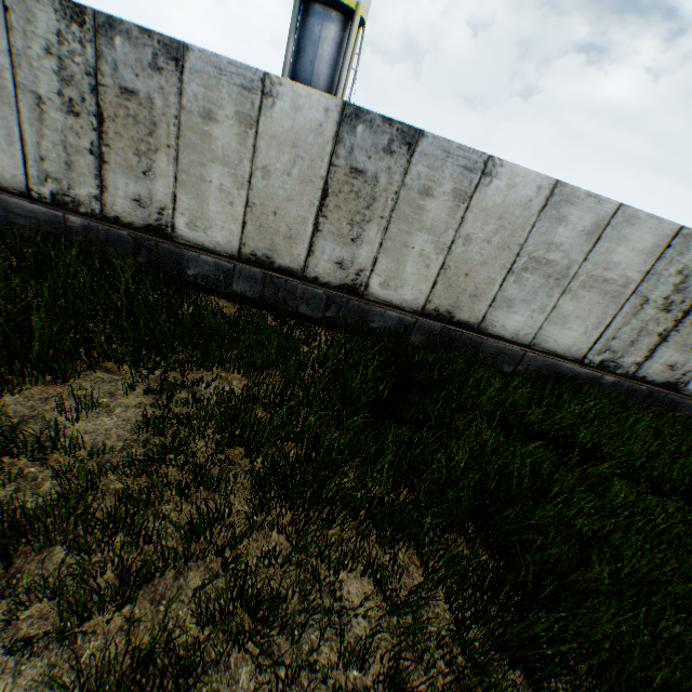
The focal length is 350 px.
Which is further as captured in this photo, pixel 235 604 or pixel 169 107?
pixel 169 107

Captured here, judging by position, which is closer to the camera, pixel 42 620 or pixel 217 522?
pixel 42 620

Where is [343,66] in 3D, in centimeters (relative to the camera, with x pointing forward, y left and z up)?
(1925, 15, 1555)

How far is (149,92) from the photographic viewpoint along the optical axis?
531cm

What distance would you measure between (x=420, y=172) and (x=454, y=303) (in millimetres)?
2475

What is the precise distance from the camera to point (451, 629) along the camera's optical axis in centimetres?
287

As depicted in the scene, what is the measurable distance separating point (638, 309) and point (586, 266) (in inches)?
60.1

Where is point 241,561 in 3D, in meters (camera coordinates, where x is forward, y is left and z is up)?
(2.63, 0.79, -1.64)

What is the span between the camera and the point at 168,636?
230 centimetres

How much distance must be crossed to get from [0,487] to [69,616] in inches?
51.6

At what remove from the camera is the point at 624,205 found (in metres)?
5.88

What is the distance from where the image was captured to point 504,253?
6.32m

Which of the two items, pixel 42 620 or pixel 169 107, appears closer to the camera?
pixel 42 620

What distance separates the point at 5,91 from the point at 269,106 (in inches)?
161

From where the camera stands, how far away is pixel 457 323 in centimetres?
702

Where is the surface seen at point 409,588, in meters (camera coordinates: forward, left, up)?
(3.16, -0.58, -2.22)

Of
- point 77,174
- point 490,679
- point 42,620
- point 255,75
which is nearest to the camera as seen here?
point 42,620

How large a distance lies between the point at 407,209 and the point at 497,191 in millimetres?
1525

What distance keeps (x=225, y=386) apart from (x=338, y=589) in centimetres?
283

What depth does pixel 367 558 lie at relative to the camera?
123 inches

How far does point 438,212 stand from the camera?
601cm

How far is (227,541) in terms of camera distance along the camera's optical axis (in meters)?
2.79

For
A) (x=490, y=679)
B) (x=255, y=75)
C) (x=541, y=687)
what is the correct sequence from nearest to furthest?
(x=490, y=679) < (x=541, y=687) < (x=255, y=75)
